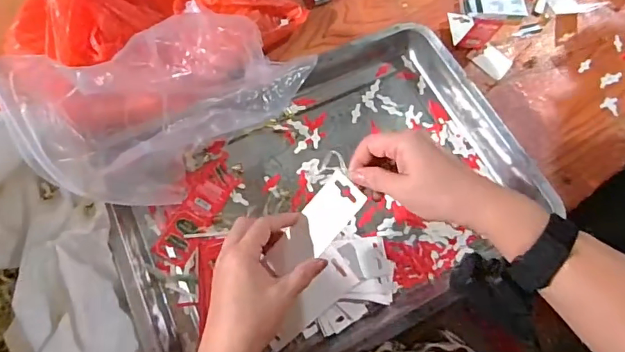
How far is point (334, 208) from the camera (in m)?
0.435
